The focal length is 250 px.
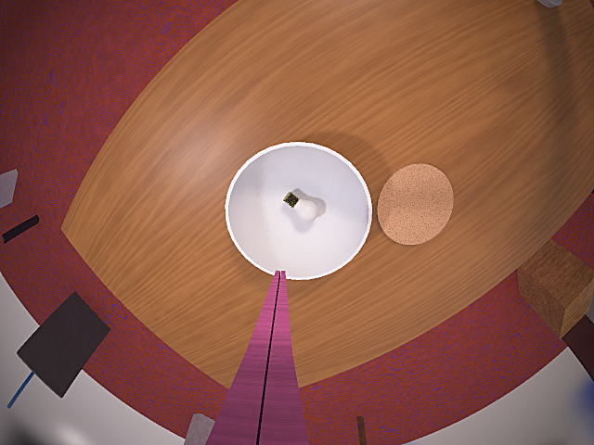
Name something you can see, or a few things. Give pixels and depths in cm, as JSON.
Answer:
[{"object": "coaster", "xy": [415, 204], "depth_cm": 25.5}, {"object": "bulb", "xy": [302, 208], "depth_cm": 24.2}, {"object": "bowl", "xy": [276, 221], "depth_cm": 26.8}]

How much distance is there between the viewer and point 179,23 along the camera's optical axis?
0.90 meters

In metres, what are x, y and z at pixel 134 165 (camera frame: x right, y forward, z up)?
(-0.197, 0.255, 0.069)

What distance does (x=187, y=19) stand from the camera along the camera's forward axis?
2.931ft

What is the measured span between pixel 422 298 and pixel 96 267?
1.677 ft

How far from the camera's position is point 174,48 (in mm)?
958

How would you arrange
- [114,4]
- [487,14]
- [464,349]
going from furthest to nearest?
[464,349] → [114,4] → [487,14]

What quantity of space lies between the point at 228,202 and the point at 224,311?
19.0cm

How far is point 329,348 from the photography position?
352 mm

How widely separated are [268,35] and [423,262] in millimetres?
313

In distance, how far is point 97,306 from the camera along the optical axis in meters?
1.70

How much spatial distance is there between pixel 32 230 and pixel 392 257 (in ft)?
9.53

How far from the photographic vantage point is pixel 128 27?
2.897 feet

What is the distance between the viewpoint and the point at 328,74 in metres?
0.21

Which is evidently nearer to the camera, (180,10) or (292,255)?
(292,255)

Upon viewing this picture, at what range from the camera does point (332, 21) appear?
19.0 cm

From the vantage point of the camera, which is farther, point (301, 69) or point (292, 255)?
point (292, 255)

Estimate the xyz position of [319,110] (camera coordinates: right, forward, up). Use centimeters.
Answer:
(2.2, 22.8, 10.9)
